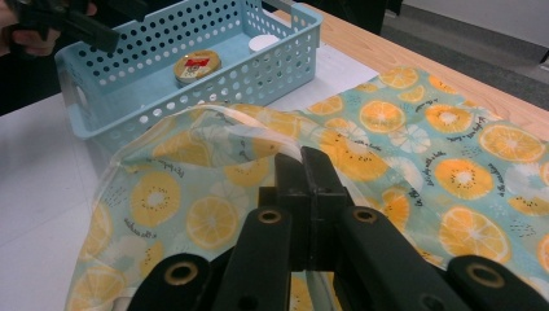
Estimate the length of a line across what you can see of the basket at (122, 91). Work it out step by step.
True size ≈ 28.9 cm
Edges: (67, 103), (320, 22)
Size in the image = √((320 − 67)² + (103 − 22)²) = 266 px
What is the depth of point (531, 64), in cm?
131.3
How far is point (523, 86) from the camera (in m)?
1.233
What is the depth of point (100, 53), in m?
0.397
